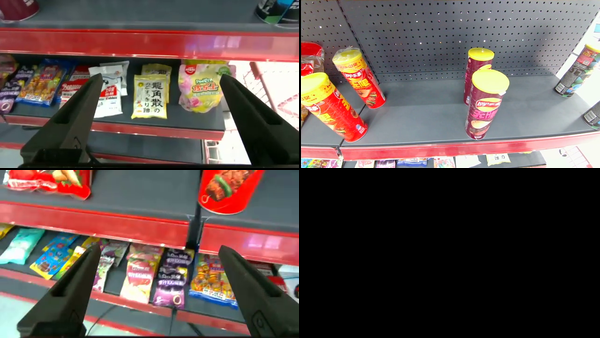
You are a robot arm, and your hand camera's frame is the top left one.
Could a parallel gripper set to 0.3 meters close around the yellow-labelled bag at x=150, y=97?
yes
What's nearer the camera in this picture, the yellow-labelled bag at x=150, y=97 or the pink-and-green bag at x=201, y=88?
The pink-and-green bag is nearer.
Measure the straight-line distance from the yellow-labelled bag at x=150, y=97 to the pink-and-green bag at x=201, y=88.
My estimate is 0.198 meters.
